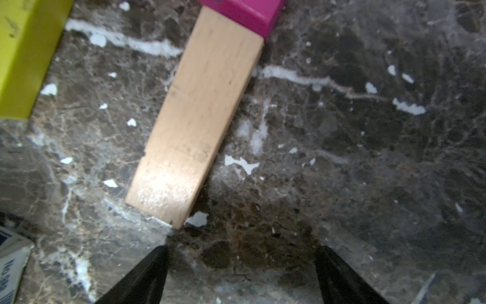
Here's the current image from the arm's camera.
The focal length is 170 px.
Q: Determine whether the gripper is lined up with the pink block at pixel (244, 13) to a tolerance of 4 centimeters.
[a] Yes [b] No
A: b
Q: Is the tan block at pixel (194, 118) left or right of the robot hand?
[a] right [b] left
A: b
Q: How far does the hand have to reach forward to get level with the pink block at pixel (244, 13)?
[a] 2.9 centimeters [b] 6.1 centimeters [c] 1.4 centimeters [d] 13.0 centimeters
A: a
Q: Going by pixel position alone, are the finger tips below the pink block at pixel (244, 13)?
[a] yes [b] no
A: a
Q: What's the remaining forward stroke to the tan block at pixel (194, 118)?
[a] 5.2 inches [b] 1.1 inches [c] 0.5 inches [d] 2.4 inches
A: c
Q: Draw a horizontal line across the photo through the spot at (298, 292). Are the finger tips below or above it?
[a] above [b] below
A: a
